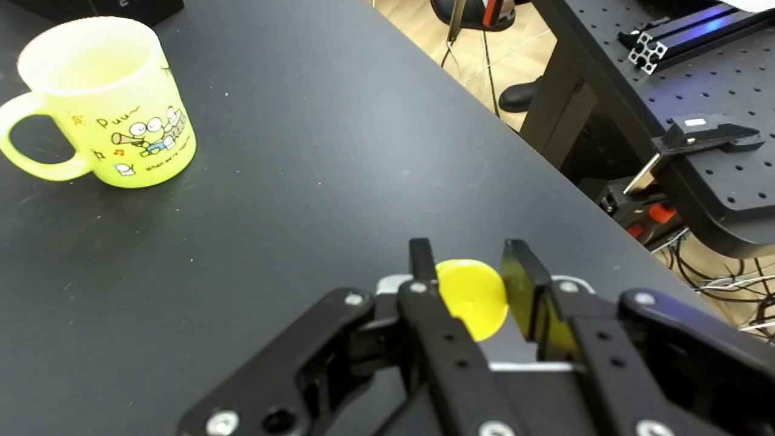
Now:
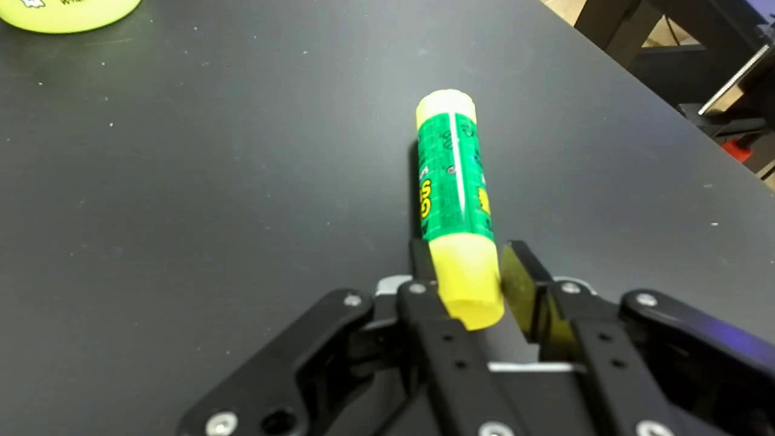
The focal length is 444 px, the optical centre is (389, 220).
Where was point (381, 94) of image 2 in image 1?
[377, 213]
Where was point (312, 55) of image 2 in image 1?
[325, 185]
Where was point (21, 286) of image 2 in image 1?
[154, 387]
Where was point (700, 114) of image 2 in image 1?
[624, 193]
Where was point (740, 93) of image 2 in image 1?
[651, 178]
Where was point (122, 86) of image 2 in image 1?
[193, 227]
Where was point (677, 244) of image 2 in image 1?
hidden
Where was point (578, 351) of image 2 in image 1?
on the gripper
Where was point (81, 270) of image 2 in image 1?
[190, 372]
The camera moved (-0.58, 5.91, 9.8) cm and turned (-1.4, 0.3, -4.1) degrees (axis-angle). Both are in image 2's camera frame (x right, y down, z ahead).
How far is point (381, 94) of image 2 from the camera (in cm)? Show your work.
Same point in image 1: (377, 213)
Lens distortion: small
Corrected for the turn = (377, 213) rotated by (1.4, -0.3, 4.1) degrees = (376, 201)
Disparity in y = 201 - 94 = 107 px
Pixels from centre = 201 - 220 = -19 px
Depth = (focal length * move down - pixels from centre * move ahead) / disparity = (444 * 5.91 - (-19) * 9.8) / 107 = (2624.04 - (-186.2)) / 107 = 2810.24 / 107 = 26.3 cm
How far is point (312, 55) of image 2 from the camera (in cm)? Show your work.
Same point in image 1: (325, 185)
Lens distortion: small
Corrected for the turn = (325, 185) rotated by (1.4, -0.3, 4.1) degrees = (326, 169)
Disparity in y = 169 - 55 = 114 px
Pixels from centre = 169 - 220 = -51 px
Depth = (focal length * move down - pixels from centre * move ahead) / disparity = (444 * 5.91 - (-51) * 9.8) / 114 = (2624.04 - (-499.8)) / 114 = 3123.84 / 114 = 27.4 cm
